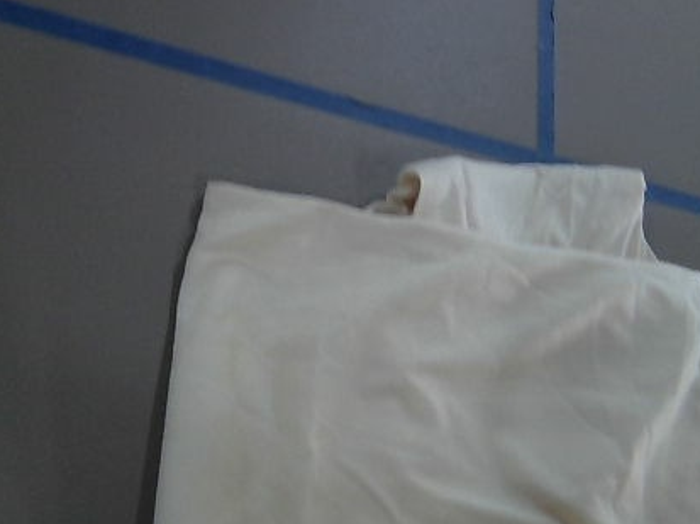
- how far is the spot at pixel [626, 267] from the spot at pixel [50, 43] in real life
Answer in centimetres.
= 27.0
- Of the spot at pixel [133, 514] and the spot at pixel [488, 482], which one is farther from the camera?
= spot at pixel [488, 482]
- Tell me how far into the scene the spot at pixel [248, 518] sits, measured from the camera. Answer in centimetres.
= 28.7
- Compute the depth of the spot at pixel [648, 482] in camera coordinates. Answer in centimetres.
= 35.1
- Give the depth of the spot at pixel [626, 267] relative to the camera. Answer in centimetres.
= 37.2
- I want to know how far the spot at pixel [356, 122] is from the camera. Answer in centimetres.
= 35.1
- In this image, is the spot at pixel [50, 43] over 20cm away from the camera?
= Yes
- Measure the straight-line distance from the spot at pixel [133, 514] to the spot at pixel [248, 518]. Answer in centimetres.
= 4.1
